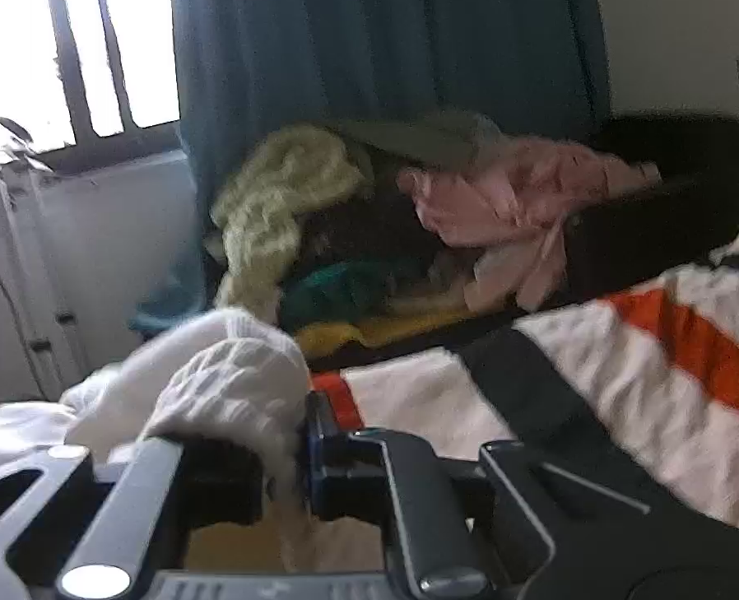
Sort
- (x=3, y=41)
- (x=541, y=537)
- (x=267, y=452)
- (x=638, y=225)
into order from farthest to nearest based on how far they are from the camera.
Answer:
(x=3, y=41) > (x=638, y=225) > (x=267, y=452) > (x=541, y=537)

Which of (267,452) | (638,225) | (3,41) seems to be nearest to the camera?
(267,452)

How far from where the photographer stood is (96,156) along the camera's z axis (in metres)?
1.59

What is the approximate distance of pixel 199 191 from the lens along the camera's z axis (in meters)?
1.52

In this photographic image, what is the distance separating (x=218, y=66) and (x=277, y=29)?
0.641 ft

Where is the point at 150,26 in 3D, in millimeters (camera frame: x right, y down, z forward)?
(-627, -804, 1590)

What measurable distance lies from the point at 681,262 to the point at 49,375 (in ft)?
5.29

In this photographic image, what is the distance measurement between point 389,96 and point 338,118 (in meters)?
0.18

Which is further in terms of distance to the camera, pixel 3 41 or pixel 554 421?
pixel 3 41

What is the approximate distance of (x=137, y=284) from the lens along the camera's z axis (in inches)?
62.57

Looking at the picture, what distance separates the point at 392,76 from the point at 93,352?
3.761 ft

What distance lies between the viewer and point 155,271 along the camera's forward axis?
5.244 ft

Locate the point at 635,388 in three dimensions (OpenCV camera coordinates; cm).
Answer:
(25.9, 8.7, 55.2)

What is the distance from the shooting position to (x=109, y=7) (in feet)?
5.04

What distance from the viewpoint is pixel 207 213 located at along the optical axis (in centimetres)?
151.9

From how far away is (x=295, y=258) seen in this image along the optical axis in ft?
4.24

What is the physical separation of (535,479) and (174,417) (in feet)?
0.19

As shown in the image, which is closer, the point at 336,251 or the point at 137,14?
the point at 336,251

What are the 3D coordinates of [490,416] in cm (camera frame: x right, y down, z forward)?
(11.3, 10.7, 54.9)

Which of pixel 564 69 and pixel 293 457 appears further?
pixel 564 69

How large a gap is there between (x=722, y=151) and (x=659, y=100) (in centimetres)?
36.4

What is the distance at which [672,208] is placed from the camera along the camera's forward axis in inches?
46.97

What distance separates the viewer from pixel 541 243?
1.25 metres
